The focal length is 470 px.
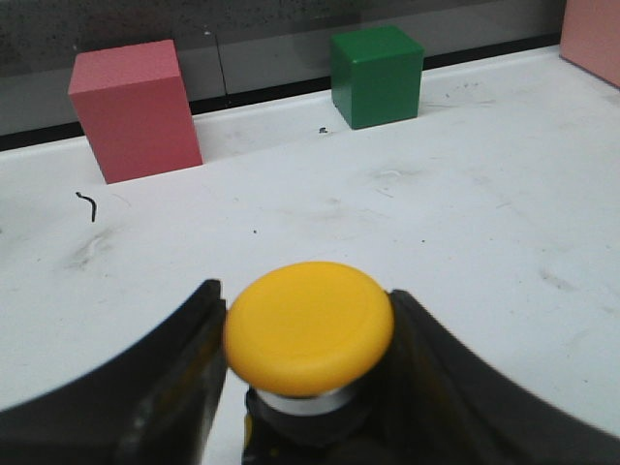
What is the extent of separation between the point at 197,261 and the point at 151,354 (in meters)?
0.152

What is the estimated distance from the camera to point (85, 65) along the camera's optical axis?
282 mm

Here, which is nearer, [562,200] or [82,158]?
[562,200]

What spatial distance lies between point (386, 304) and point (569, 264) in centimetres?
15.0

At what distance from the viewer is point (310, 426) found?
9.9cm

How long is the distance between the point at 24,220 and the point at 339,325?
0.237 meters

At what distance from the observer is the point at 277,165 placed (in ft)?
0.972

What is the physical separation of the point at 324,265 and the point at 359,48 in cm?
22.9

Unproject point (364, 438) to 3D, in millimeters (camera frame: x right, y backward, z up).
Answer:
(12, -104, -49)

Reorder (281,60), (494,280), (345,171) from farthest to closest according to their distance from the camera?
(281,60) > (345,171) > (494,280)

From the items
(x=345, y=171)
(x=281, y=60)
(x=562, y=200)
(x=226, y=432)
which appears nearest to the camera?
(x=226, y=432)

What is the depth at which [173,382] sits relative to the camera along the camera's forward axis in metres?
0.076

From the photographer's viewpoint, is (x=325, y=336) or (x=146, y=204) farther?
(x=146, y=204)

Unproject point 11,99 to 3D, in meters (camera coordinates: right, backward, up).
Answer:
(-0.199, -0.318, 0.074)

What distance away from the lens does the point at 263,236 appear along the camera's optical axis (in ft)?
0.798

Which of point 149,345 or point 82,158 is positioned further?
point 82,158

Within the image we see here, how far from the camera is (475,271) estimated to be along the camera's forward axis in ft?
0.707

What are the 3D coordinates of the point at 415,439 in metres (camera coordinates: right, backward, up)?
(0.020, -0.090, -0.043)

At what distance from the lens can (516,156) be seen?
11.33 inches

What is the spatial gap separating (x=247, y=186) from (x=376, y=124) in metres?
0.103

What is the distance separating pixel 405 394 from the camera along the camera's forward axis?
0.307 feet

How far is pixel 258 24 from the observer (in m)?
0.328

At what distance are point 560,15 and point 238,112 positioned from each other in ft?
0.903
